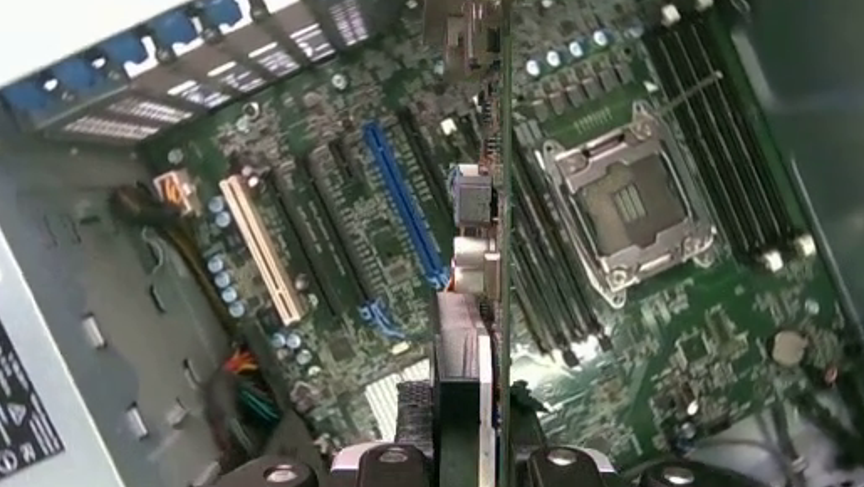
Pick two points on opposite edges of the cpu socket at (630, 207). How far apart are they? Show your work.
Physical span ≈ 8.3 cm
Endpoints: (598, 137), (660, 272)
Span in the image = √((660 − 598)² + (272 − 137)²) = 149 px
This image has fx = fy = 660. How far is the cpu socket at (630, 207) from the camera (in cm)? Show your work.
Depth = focal length × physical span / span in the image = 660 × 8.3 / 149 = 36.8 cm
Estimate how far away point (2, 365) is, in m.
0.222
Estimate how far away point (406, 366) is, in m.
0.370
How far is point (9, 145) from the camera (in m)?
0.246
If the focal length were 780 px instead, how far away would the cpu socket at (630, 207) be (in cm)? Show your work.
Depth = focal length × physical span / span in the image = 780 × 8.3 / 149 = 43.4 cm
